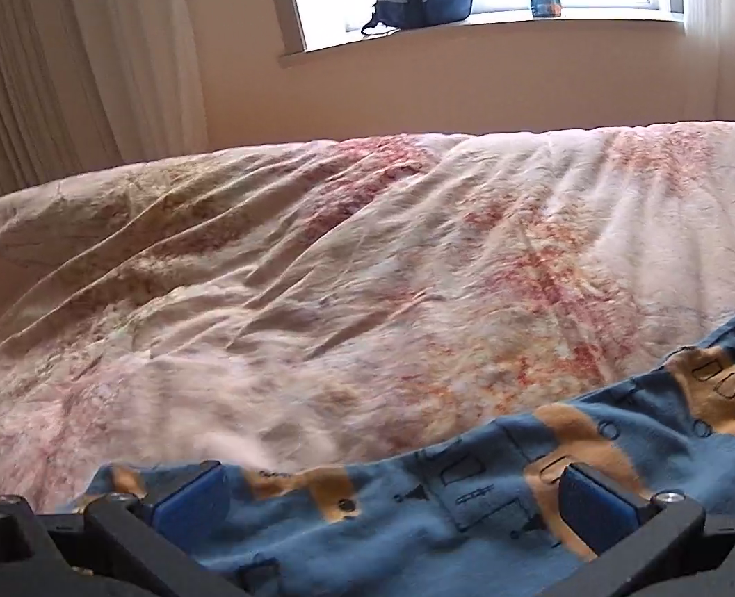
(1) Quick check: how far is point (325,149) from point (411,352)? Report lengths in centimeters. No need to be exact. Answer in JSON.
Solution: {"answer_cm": 29}
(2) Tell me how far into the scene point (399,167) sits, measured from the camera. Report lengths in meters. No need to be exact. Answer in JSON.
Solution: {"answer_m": 0.44}
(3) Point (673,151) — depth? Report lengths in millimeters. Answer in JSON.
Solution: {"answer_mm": 413}
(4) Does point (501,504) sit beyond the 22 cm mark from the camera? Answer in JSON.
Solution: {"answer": false}
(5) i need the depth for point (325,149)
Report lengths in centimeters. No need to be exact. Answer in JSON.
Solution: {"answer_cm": 49}
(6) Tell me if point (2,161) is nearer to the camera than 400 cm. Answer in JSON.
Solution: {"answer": true}
